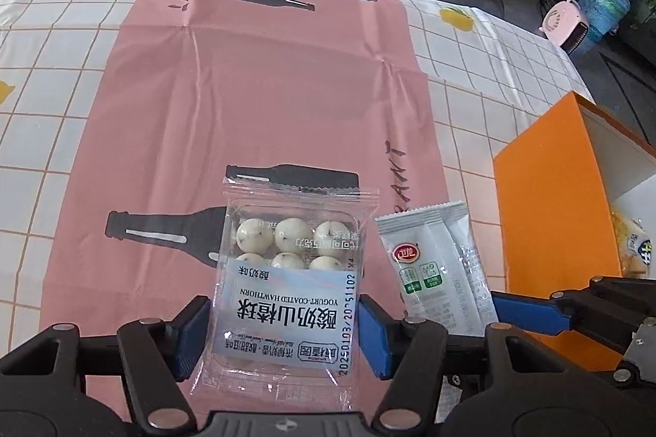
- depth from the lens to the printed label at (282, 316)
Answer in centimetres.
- 14.1 cm
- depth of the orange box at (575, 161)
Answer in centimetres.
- 24.0 cm
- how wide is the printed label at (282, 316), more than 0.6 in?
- Yes
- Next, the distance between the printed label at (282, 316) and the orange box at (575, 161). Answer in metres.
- 0.255 m
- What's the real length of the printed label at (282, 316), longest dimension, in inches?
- 2.0 in
